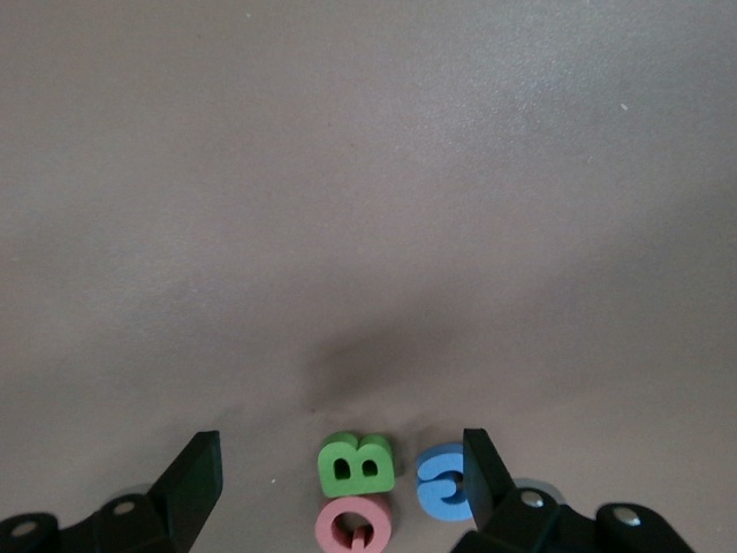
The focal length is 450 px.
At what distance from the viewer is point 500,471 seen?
12.0 centimetres

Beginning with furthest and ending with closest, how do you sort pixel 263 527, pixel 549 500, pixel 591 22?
pixel 263 527 → pixel 591 22 → pixel 549 500

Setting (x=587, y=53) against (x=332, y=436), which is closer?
(x=587, y=53)

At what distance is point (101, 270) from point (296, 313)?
86mm

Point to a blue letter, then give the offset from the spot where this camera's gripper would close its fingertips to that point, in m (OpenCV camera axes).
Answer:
(440, 485), offset (0.040, 0.028, 0.024)

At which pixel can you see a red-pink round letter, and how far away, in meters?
(354,527), 0.201 meters

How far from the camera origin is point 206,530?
0.203m

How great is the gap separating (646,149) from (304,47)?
0.454ft

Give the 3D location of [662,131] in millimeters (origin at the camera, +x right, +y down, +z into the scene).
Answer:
(112, -56, 170)

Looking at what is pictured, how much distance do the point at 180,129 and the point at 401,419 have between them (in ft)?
0.496

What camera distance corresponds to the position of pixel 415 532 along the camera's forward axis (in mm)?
199

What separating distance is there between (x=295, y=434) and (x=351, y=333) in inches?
2.07

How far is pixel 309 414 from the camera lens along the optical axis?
7.60 inches

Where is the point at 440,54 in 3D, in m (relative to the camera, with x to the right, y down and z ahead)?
(0.027, -0.086, 0.170)

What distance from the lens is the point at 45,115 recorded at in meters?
0.181

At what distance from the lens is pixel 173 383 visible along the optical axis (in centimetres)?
19.4

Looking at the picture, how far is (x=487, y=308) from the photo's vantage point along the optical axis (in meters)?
0.183

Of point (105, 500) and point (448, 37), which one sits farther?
point (105, 500)

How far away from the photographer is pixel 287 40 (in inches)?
6.78
